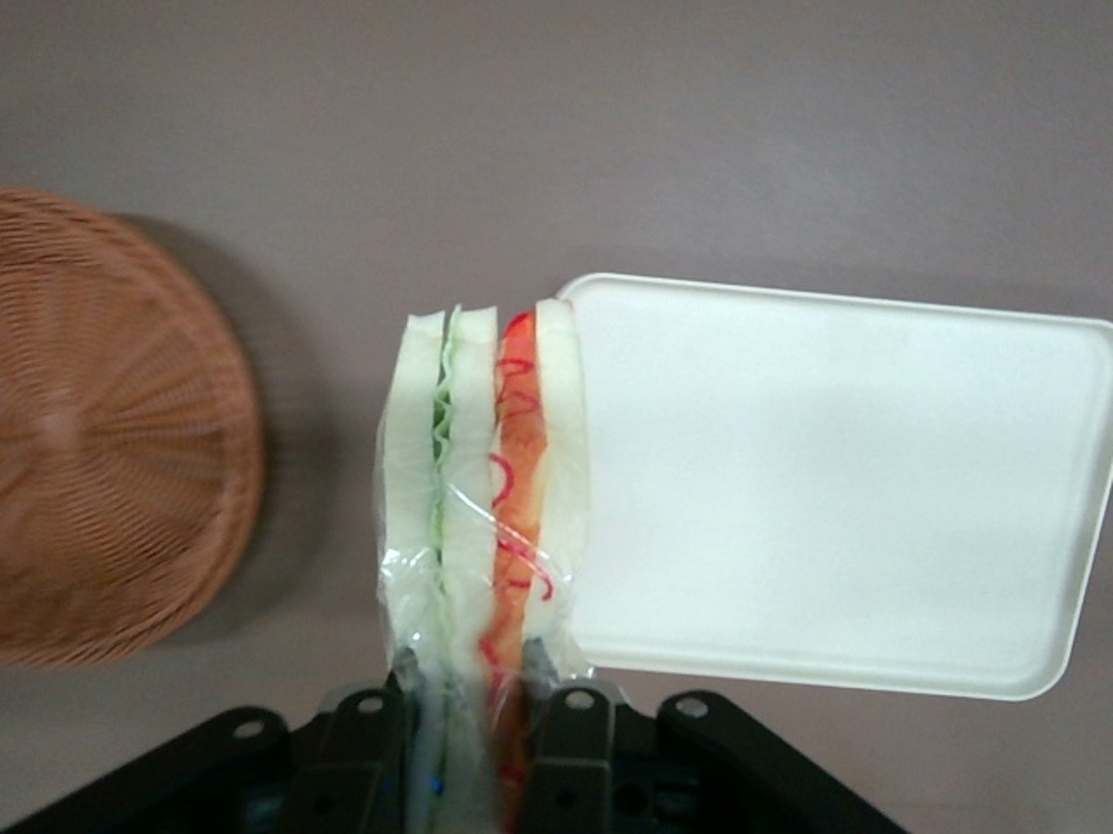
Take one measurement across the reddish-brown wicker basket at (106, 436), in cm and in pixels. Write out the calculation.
True size ≈ 25.9 cm
Edge pixels: (132, 231), (132, 650)
Size in the image = 650 − 231 = 419 px
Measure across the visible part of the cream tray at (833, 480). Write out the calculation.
True size ≈ 27.1 cm
Edge pixels: (811, 683), (844, 297)
Size in the image = √((844 − 811)² + (683 − 297)²) = 387 px
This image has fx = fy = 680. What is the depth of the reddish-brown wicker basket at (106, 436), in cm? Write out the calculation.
Depth = focal length × true size / size in the image = 680 × 25.9 / 419 = 42.0 cm
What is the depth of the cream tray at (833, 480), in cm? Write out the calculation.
Depth = focal length × true size / size in the image = 680 × 27.1 / 387 = 47.6 cm
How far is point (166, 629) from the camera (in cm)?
42.5
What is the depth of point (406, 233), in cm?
43.1
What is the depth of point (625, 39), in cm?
40.8
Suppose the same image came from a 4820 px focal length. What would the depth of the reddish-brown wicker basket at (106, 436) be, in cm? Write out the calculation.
Depth = focal length × true size / size in the image = 4820 × 25.9 / 419 = 297.9 cm
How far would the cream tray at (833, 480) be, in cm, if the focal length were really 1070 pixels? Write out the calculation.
Depth = focal length × true size / size in the image = 1070 × 27.1 / 387 = 74.9 cm
